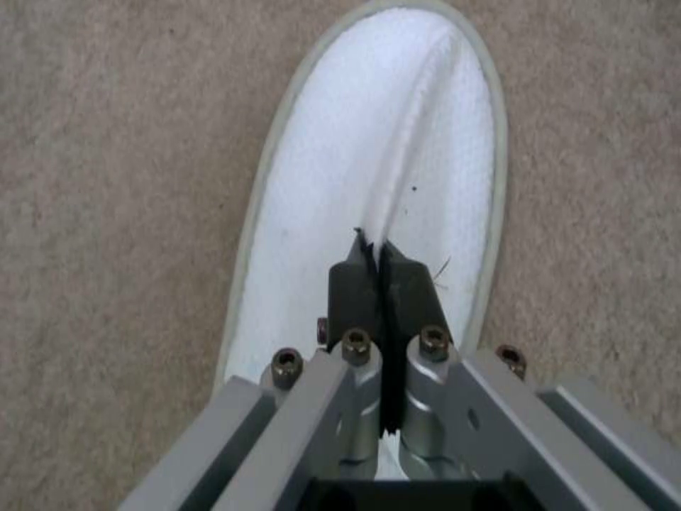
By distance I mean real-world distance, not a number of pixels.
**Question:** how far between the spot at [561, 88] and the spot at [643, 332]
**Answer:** Roughly 0.096 meters in a straight line.

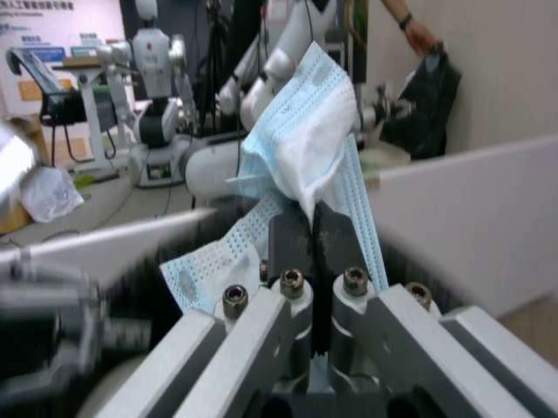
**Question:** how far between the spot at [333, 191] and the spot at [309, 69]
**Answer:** Roughly 0.048 meters in a straight line.

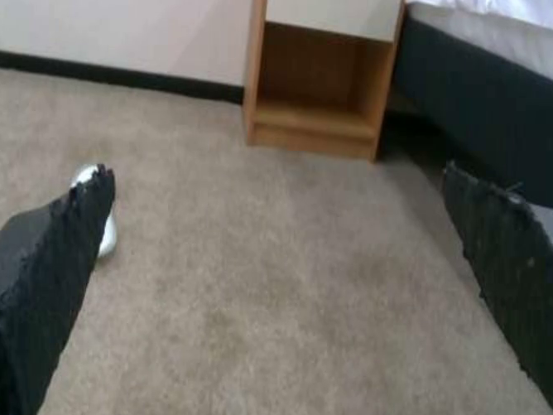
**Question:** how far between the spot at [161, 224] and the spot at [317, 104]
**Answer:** Roughly 0.722 meters in a straight line.

